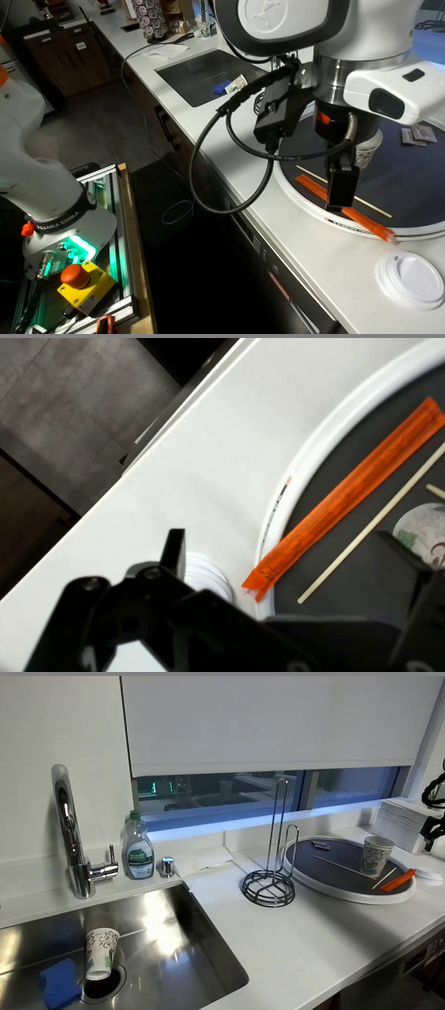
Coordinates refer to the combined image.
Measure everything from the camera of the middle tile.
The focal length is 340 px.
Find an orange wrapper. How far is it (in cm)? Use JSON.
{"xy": [349, 496], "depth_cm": 27.5}
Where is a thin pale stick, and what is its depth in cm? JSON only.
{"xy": [395, 501], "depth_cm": 28.2}
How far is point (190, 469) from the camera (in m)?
0.306
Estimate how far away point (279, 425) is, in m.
0.290
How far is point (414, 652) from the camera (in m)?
0.073
